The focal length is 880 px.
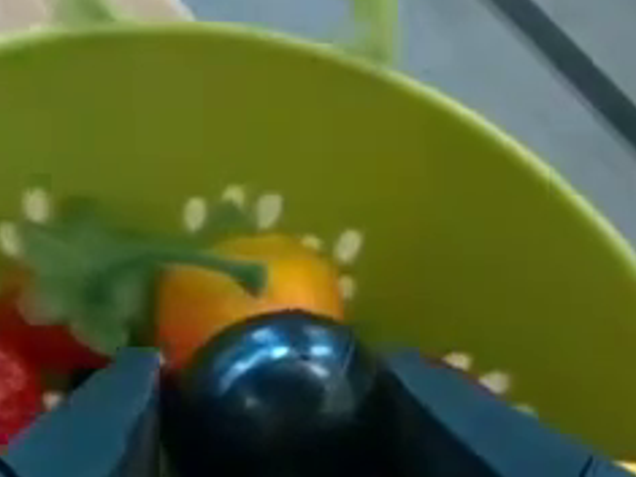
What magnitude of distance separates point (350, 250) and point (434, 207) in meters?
0.017

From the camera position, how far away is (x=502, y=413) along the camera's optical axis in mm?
90

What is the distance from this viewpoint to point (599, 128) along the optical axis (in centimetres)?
158.0

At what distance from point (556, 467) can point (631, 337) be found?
2.58 inches

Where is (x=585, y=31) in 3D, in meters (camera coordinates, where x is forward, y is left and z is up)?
(1.667, -0.474, 0.372)

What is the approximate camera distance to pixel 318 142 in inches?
5.74

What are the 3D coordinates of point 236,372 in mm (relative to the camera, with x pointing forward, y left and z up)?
(98, 9, -15)

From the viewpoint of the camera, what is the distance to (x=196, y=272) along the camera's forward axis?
143 mm

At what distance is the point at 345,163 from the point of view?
0.148 meters

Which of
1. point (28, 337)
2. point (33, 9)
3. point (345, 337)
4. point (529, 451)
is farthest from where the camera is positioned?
point (33, 9)

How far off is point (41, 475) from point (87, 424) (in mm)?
11

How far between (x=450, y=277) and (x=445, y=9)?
1514 millimetres

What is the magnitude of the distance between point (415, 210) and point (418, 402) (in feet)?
0.197

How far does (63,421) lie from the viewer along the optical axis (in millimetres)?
81

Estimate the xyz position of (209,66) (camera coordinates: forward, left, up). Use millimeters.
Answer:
(135, 17, 26)

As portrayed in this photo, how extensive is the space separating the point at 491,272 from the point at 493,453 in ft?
0.229

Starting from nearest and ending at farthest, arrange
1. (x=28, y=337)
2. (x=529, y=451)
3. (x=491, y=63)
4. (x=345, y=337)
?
(x=529, y=451) → (x=345, y=337) → (x=28, y=337) → (x=491, y=63)

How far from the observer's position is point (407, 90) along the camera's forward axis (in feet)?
0.452

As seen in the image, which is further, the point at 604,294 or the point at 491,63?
the point at 491,63

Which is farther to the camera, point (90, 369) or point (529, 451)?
point (90, 369)

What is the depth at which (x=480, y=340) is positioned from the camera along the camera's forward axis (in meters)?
0.152

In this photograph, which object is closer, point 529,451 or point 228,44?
point 529,451

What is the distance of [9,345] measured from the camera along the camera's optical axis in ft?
0.431
